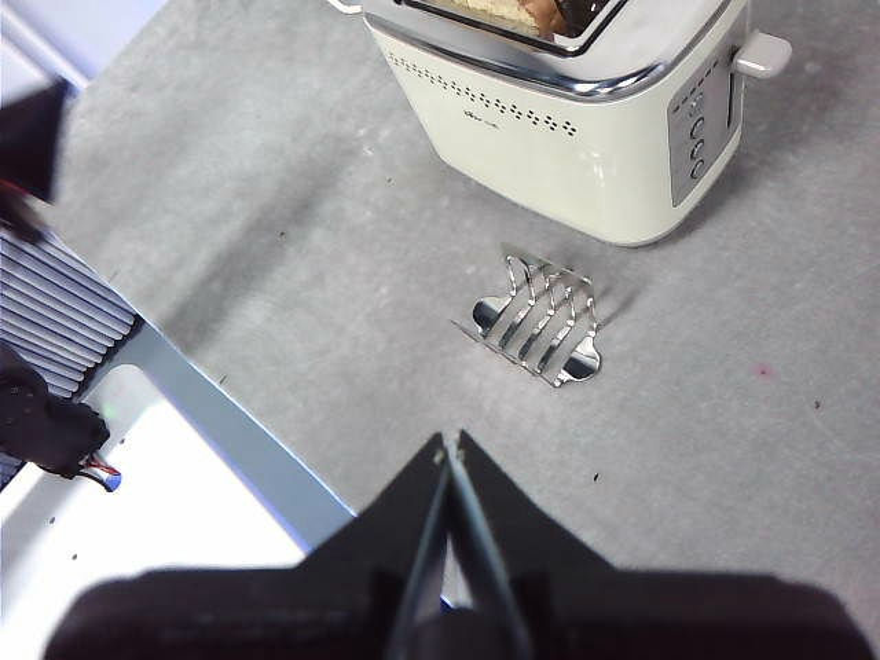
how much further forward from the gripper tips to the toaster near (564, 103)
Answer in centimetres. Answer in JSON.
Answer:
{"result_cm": 27.2}
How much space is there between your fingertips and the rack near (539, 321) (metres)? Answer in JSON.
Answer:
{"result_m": 0.374}
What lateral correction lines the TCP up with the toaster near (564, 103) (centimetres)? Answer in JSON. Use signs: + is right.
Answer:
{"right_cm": 6.4}
